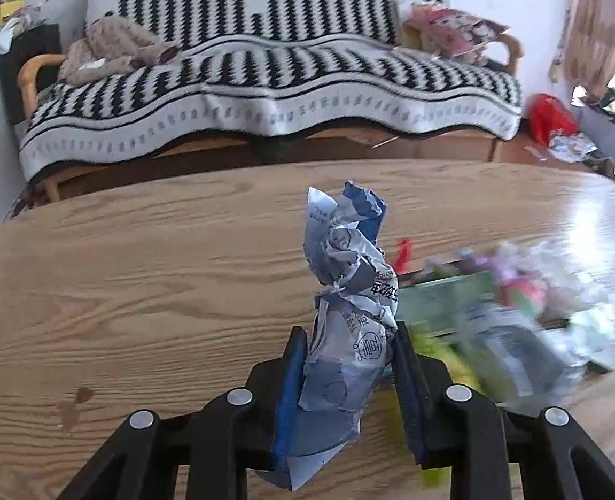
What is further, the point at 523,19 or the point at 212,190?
the point at 523,19

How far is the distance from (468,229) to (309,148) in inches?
25.71

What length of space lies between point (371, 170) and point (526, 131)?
2.196m

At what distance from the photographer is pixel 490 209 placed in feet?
1.141

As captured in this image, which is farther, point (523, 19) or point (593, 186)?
point (523, 19)

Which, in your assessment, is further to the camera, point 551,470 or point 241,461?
point 241,461

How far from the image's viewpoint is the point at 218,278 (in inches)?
10.55

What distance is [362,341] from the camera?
4.06 inches

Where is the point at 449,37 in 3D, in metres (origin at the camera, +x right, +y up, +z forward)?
(0.493, 0.782, 0.937)

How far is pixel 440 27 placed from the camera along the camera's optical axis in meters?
0.966

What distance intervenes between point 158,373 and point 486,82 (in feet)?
3.765

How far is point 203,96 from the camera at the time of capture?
29.22 inches

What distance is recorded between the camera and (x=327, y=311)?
114 mm

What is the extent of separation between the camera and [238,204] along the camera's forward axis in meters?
0.346

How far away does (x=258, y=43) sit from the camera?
3.511ft

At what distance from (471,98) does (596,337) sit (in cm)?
91.8

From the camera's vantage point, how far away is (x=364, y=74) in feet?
2.630

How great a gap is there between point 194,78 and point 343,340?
0.855 meters

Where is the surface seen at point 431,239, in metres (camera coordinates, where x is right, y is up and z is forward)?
(0.120, 0.010, 0.305)

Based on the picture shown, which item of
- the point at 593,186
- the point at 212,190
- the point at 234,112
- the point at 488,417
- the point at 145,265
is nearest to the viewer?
the point at 488,417

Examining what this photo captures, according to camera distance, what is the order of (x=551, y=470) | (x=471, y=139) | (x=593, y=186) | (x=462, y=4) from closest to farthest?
(x=551, y=470) < (x=593, y=186) < (x=471, y=139) < (x=462, y=4)

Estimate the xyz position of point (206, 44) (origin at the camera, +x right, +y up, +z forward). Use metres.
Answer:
(-0.406, 0.776, 1.037)

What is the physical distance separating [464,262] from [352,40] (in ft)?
4.081
